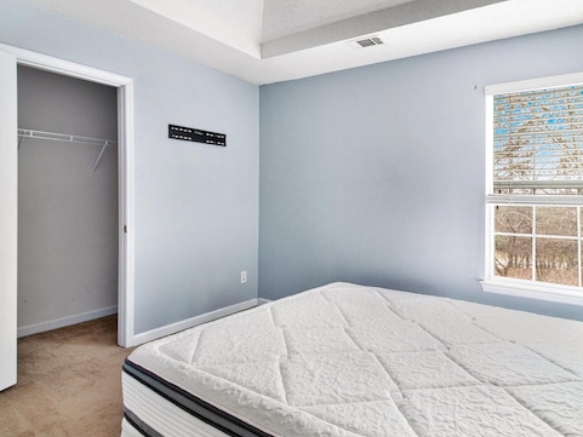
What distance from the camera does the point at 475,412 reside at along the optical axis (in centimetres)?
124

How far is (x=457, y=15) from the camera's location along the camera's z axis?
2422 millimetres

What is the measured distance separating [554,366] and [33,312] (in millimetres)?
3877

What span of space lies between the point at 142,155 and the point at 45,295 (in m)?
1.63

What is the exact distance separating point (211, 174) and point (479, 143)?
7.74ft

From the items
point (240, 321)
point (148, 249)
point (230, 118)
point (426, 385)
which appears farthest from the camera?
point (230, 118)

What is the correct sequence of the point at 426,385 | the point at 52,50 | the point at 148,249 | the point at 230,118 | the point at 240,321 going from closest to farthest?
the point at 426,385, the point at 240,321, the point at 52,50, the point at 148,249, the point at 230,118

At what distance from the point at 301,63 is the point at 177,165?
1419 millimetres

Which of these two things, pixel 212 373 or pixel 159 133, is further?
pixel 159 133

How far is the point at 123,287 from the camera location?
318 centimetres

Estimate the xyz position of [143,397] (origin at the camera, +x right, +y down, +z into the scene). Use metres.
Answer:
(-0.60, 0.73, 1.65)

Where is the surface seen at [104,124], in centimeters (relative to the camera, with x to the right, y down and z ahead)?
(-188, -96, 401)

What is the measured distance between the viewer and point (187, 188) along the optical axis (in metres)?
3.57

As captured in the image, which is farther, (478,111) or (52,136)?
(52,136)

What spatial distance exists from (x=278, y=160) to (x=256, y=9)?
1.46 meters

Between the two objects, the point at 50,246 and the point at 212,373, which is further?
the point at 50,246

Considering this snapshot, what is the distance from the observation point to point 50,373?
2736 millimetres

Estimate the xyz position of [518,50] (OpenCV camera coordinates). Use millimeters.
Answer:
(1626, -1209, 2713)

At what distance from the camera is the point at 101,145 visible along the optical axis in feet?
13.1

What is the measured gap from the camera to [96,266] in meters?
4.04

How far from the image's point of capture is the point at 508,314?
2.22m

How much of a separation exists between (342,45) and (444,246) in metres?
1.77

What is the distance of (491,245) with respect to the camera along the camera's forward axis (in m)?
2.91
